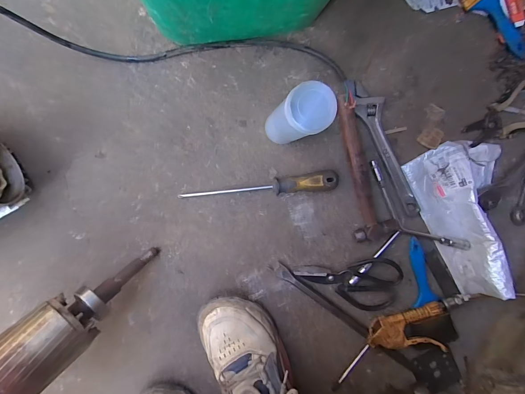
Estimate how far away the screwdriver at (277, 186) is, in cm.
45.7
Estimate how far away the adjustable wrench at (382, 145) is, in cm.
49.6
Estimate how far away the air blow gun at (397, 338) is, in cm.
49.8
